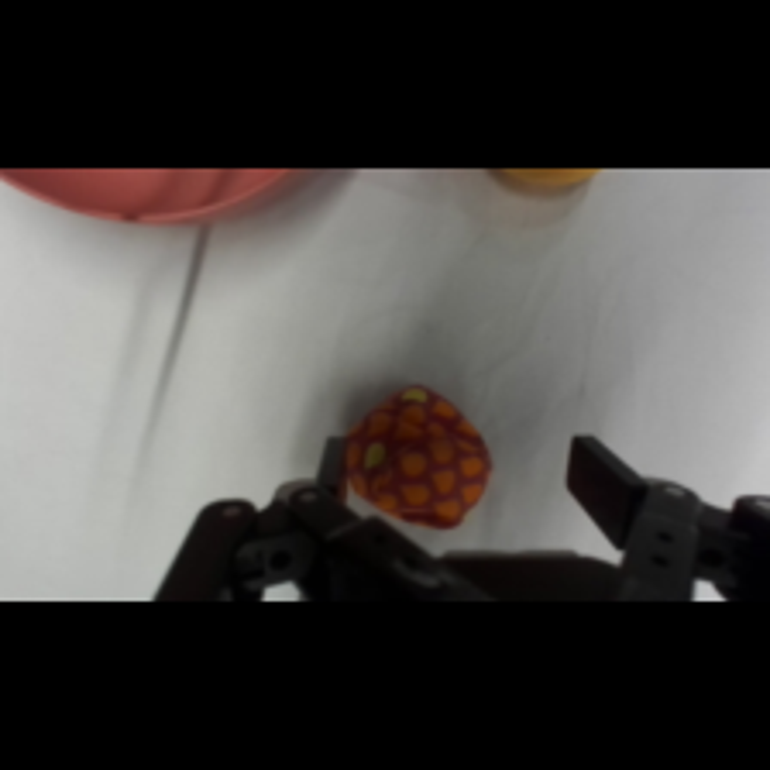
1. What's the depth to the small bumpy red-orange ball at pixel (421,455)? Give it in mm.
The camera is 171 mm from the small bumpy red-orange ball at pixel (421,455).
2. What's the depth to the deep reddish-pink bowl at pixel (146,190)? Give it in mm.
The camera is 192 mm from the deep reddish-pink bowl at pixel (146,190).
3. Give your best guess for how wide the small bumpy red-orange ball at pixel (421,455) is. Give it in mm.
Close to 60 mm.
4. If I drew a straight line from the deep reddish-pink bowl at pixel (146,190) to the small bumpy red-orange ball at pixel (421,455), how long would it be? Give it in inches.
That's roughly 6.9 in.
